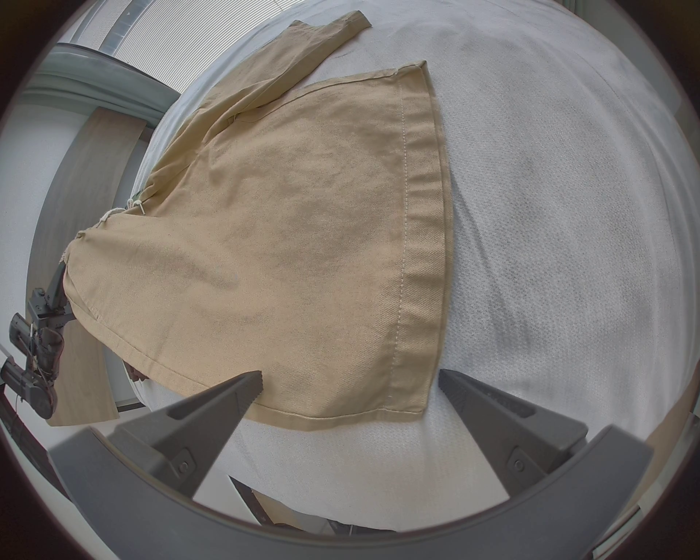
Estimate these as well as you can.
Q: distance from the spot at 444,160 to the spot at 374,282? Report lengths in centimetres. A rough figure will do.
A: 8 centimetres
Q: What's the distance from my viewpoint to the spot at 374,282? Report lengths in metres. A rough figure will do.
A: 0.10 metres
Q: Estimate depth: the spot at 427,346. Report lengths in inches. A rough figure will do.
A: 3 inches
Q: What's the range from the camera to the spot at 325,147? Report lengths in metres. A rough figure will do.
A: 0.11 metres
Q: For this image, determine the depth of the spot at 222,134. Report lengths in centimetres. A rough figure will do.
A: 15 centimetres
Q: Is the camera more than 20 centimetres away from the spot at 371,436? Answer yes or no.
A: No
